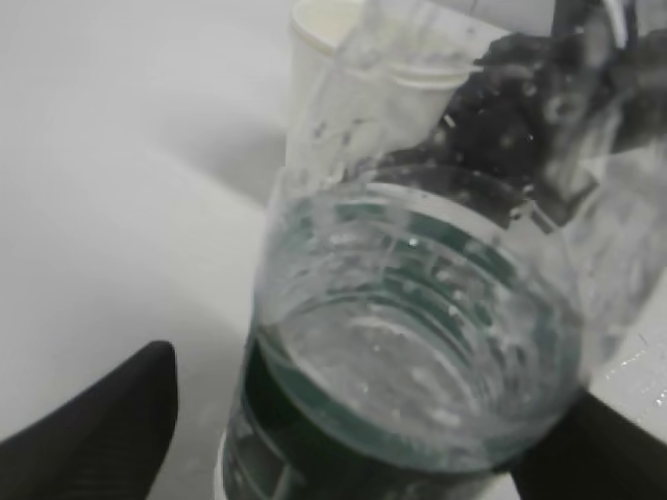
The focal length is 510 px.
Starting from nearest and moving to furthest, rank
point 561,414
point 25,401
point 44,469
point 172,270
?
point 44,469
point 561,414
point 25,401
point 172,270

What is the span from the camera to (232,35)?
411 mm

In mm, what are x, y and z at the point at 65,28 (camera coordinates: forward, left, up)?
(346, 179, 137)

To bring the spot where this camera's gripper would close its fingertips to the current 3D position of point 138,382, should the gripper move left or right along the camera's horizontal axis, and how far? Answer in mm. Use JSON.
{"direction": "left", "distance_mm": 39}

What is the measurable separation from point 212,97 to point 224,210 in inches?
4.55

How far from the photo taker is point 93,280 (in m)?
0.18

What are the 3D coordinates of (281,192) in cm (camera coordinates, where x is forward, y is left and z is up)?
(25.4, 2.5, 2.0)

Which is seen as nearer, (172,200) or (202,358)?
(202,358)

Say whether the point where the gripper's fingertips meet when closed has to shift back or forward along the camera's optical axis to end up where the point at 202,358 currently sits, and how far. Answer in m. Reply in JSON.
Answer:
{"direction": "forward", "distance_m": 0.049}

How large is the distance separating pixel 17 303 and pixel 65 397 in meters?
0.04

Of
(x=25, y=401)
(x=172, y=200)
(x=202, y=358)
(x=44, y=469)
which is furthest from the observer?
(x=172, y=200)

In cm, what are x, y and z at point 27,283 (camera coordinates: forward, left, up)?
(17.7, 10.4, -1.7)

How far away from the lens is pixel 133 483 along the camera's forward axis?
9.6 cm

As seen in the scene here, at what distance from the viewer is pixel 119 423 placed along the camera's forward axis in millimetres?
90

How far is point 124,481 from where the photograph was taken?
92 millimetres

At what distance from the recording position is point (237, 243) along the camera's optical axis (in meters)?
0.22

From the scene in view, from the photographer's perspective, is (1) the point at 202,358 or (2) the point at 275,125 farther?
(2) the point at 275,125

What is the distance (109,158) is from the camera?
0.24 m

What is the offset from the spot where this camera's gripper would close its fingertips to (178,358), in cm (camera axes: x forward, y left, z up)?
(4.7, 5.2, -0.9)

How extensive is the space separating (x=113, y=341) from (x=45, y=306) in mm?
27

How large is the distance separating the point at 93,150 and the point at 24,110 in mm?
47

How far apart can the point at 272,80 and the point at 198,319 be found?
22.4cm

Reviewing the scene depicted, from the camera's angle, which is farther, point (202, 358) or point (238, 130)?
point (238, 130)

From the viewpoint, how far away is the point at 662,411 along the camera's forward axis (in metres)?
0.20

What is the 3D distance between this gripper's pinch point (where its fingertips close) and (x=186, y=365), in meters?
0.07

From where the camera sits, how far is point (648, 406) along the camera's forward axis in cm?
19.9

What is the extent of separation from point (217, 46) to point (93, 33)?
0.275ft
